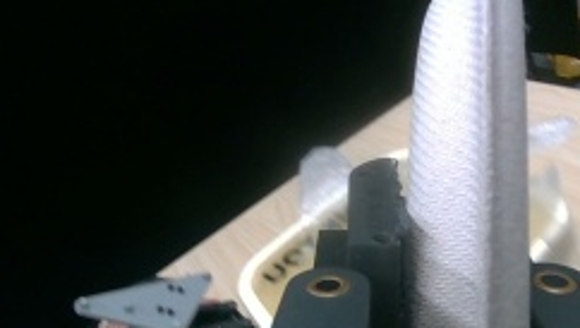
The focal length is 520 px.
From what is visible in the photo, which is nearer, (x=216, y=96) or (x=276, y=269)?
(x=276, y=269)

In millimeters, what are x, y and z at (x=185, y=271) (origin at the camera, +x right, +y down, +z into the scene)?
(-123, 130, 652)

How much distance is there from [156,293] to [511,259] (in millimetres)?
357

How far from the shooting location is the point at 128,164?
133.1cm

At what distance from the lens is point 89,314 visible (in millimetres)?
365

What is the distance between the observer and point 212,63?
134.3 cm

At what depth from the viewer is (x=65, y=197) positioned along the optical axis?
1.300m

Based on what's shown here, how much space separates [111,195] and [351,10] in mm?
796

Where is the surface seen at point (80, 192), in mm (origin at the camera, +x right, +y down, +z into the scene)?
(-489, 68, 1308)

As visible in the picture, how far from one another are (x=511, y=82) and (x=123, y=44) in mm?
1286

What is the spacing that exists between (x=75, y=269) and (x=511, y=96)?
1423 mm

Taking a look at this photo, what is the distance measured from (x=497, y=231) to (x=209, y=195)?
1.389 meters

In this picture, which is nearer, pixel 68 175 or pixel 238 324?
pixel 238 324

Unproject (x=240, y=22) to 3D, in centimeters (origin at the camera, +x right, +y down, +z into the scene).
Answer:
(-11.9, -35.8, 134.6)

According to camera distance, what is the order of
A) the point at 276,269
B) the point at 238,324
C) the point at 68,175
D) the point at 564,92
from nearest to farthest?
the point at 276,269 < the point at 238,324 < the point at 564,92 < the point at 68,175

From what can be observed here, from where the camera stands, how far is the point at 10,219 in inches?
49.99

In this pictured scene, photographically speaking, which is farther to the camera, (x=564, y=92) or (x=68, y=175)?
(x=68, y=175)

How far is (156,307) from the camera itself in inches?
15.04

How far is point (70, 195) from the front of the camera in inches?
51.27

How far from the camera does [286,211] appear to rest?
25.68 inches

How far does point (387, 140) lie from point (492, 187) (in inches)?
24.68

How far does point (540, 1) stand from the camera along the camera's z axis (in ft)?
5.126

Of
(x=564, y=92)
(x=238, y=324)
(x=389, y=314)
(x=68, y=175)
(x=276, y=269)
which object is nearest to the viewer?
(x=389, y=314)
